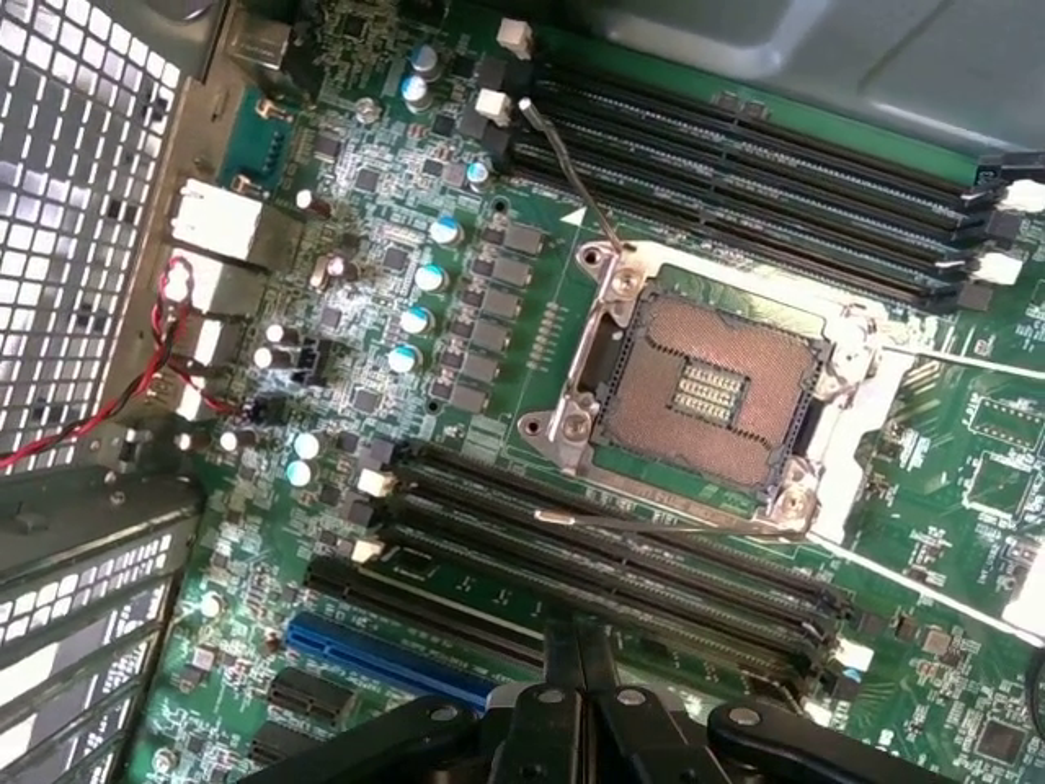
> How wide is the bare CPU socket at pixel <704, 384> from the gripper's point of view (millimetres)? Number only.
58
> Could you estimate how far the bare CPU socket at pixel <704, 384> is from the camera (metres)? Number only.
0.199
